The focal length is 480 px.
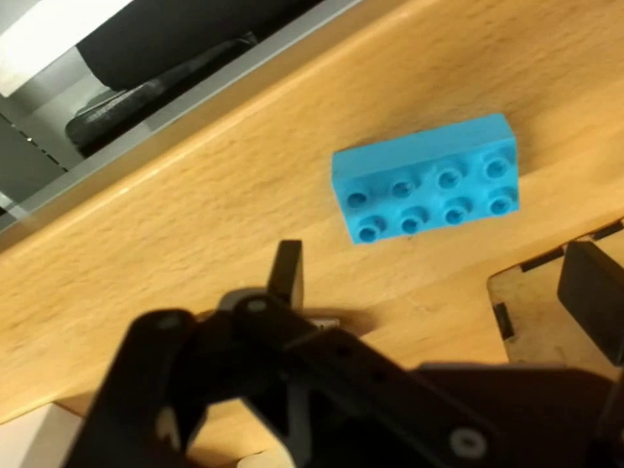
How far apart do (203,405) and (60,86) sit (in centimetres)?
30.7

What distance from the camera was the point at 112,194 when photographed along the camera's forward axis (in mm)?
221

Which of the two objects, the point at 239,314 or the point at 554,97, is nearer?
the point at 239,314

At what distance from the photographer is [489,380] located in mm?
89

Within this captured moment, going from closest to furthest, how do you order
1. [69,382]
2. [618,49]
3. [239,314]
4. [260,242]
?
[239,314] → [618,49] → [260,242] → [69,382]

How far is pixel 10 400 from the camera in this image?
1.063 feet

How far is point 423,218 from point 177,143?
0.107 metres

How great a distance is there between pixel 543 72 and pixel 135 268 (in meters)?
0.208

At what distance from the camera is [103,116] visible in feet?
1.101

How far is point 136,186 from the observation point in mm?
218

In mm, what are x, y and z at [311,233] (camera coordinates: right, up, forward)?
(0, 0, 232)

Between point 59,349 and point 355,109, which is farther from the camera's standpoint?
point 59,349

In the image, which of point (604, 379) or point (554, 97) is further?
point (554, 97)

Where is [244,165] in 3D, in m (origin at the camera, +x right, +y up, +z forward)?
(-0.029, 0.030, 0.209)

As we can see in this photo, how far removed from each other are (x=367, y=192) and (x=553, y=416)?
11.2 cm

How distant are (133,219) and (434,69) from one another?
0.149 meters

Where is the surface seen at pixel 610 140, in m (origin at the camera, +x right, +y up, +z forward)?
(0.126, 0.040, 0.194)

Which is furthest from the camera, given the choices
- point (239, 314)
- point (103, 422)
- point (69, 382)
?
point (69, 382)

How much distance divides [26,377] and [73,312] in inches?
2.95

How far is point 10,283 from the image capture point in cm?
25.6

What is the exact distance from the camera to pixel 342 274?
0.819 ft

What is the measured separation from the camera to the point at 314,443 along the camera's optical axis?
0.097 meters

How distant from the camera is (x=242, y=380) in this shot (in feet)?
0.383
